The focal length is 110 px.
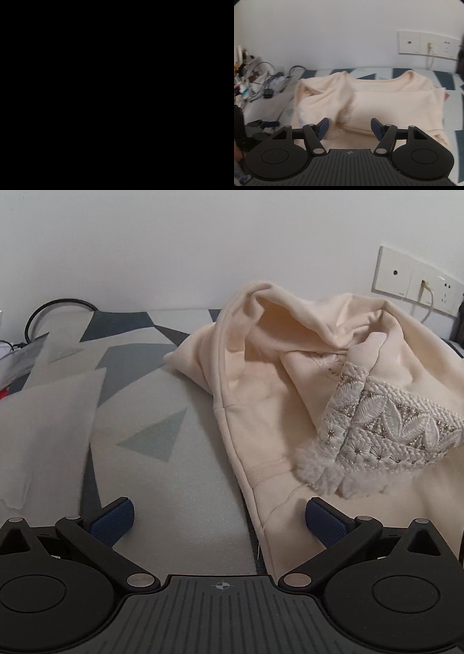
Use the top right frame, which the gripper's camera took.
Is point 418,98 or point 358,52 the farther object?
point 358,52

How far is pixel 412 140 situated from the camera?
0.062m

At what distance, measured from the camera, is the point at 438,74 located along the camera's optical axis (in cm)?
31.2

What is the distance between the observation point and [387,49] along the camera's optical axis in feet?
1.199

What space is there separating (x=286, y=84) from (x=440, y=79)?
2.369 ft

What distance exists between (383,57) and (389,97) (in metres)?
0.199

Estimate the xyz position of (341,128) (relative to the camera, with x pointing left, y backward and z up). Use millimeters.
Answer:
(18, -243, -78)

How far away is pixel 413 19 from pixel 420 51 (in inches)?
4.98

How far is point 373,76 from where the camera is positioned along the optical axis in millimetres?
377

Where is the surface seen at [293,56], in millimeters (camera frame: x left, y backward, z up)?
(315, -516, 219)

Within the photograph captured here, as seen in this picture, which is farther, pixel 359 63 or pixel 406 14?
pixel 359 63

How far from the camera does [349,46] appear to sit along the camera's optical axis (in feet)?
1.329

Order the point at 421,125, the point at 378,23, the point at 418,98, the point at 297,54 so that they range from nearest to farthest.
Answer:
the point at 421,125 < the point at 418,98 < the point at 378,23 < the point at 297,54

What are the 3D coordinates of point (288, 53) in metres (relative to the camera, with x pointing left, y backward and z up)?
(0.352, -0.510, 0.241)

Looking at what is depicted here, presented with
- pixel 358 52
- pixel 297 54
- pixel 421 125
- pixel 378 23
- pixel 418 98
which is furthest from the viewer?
pixel 297 54

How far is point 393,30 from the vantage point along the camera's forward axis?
0.307 metres

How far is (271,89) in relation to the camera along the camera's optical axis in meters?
0.521

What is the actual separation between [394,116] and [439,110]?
120 millimetres

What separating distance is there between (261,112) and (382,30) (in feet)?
2.029

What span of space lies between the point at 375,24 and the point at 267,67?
0.805 m

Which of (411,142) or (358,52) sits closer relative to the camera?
(411,142)

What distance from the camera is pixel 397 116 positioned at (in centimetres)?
22.8

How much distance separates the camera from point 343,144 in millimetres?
215
